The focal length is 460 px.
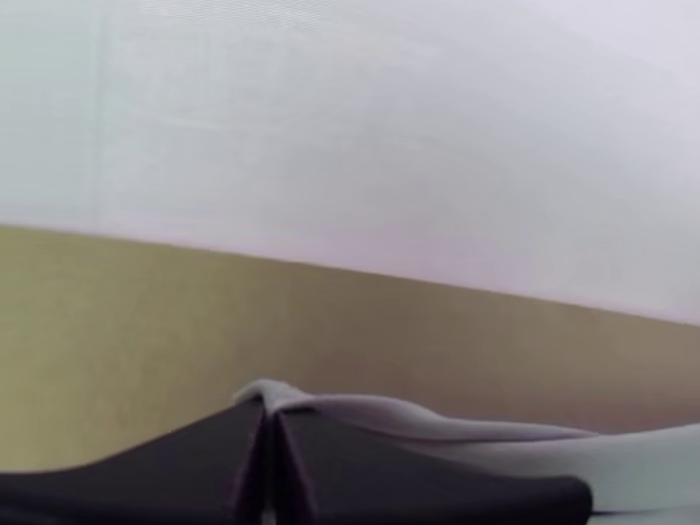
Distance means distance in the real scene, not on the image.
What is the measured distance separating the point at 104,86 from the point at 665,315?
1.831ft

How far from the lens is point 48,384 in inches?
6.29

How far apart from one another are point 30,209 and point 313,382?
0.184 meters

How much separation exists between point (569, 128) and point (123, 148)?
26.1 centimetres

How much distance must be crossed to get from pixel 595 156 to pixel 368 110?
0.170 metres

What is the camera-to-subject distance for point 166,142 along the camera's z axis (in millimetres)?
213

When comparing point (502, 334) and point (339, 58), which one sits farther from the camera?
point (502, 334)

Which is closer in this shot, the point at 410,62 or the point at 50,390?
the point at 50,390

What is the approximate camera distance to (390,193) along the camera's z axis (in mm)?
268

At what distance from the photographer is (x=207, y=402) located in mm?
186

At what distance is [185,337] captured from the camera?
0.205 metres

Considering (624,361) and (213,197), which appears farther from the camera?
(624,361)

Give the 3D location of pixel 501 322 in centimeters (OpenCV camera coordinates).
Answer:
(10.4, 3.9, 30.2)

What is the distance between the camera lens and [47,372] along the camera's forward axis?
0.535ft

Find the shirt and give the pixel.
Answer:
(672, 466)

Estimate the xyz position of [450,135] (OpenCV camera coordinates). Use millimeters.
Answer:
(58, -71, 249)

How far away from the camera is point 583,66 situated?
231 mm

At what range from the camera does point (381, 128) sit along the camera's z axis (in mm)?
238
